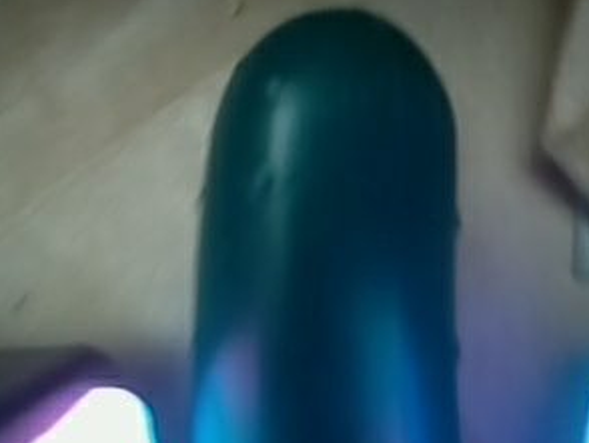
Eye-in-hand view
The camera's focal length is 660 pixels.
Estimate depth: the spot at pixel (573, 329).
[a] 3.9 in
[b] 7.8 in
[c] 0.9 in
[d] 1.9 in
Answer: [a]
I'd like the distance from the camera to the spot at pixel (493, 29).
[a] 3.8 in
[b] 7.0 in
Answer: [a]
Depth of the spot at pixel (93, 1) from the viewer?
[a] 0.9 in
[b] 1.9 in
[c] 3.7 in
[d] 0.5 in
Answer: [c]
